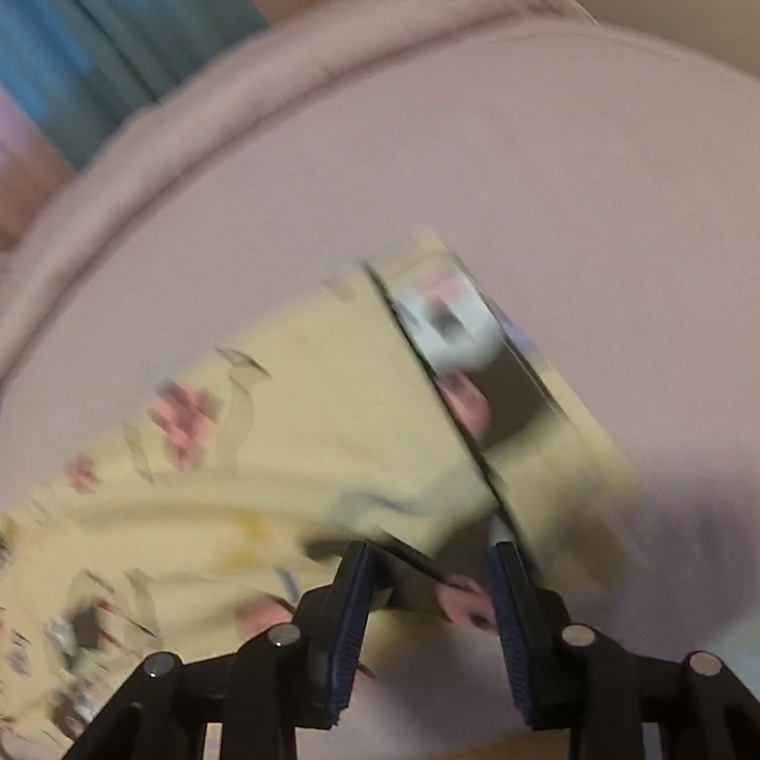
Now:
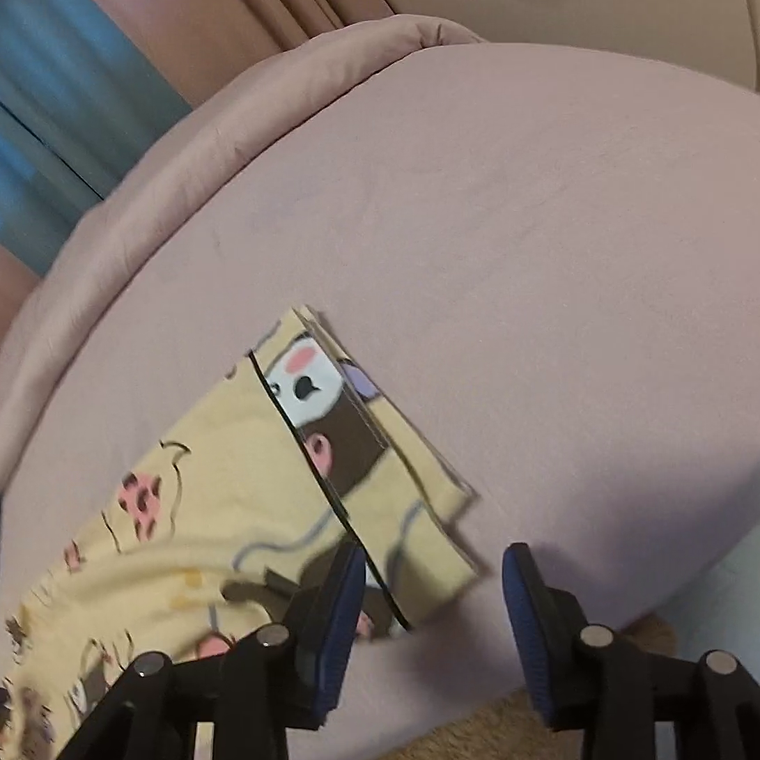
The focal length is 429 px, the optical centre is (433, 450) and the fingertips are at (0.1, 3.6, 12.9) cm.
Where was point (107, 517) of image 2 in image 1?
[132, 432]
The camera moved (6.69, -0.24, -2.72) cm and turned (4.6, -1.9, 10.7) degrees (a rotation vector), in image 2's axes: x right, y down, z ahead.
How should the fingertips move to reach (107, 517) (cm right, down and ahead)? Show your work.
In image 1: (132, 432)
Lens distortion: too large to triangulate
Depth by eye ≈ 21.9 cm
Right of the camera ≈ -21.4 cm
Down from the camera ≈ 4.4 cm
From the fingertips = (right, down, depth) - fingertips = (-21.4, 4.4, 21.9) - (0.1, 3.6, 12.9) = (-21.5, 0.8, 9.0) cm
Between the fingers? no
